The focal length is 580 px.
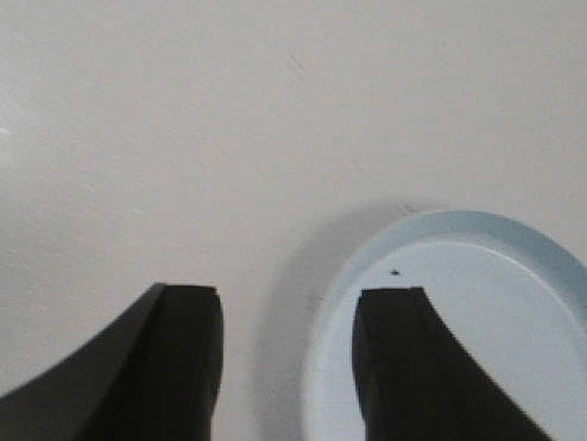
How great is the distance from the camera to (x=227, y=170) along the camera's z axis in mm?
271

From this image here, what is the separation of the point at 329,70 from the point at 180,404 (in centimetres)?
24.2

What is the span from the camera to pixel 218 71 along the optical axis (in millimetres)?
280

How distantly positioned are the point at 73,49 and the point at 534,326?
25.9cm

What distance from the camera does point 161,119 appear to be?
0.266m

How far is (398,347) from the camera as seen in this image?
96 mm

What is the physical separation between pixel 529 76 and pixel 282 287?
19.9 centimetres

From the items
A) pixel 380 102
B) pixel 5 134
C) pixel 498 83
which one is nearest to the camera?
pixel 5 134

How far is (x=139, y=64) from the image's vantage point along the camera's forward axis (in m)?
0.269

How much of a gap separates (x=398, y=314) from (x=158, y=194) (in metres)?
0.174

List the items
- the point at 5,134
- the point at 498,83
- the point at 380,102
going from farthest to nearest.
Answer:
the point at 498,83, the point at 380,102, the point at 5,134

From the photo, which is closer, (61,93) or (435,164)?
(61,93)

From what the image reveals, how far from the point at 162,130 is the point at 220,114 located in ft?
0.094

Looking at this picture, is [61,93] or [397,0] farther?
[397,0]

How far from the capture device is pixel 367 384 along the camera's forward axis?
9.7cm

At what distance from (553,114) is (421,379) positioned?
296 mm

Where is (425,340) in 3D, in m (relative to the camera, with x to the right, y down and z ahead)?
(0.022, 0.020, 0.098)

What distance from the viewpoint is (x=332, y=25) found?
1.004ft

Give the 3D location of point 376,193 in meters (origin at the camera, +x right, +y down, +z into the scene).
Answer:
(0.041, -0.014, 0.290)

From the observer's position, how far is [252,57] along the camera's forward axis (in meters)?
0.288

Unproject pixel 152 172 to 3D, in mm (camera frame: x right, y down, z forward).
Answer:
(-63, -21, 260)

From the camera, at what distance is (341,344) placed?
0.868 feet

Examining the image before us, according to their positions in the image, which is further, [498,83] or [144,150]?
[498,83]
